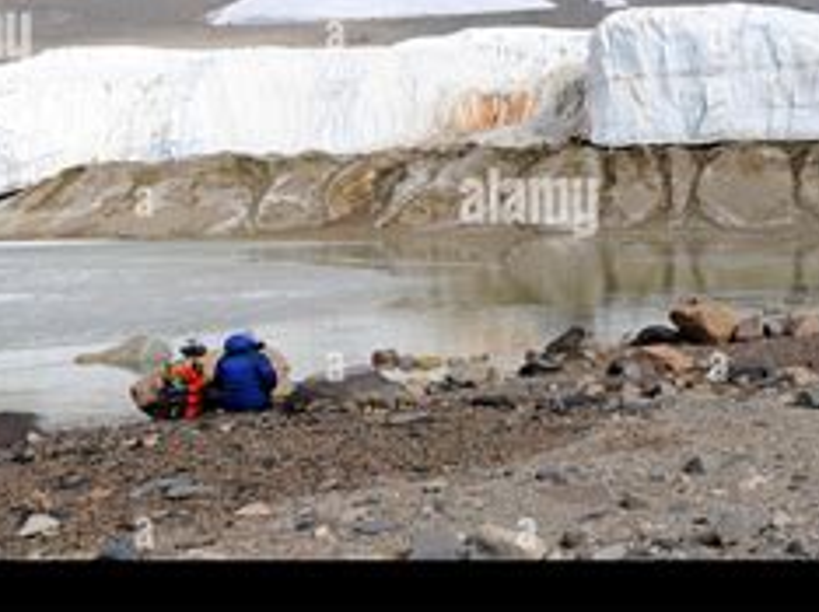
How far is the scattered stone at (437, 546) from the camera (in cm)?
555.7
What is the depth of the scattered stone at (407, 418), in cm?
1024.2
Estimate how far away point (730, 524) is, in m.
5.93
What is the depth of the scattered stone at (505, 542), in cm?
554.3
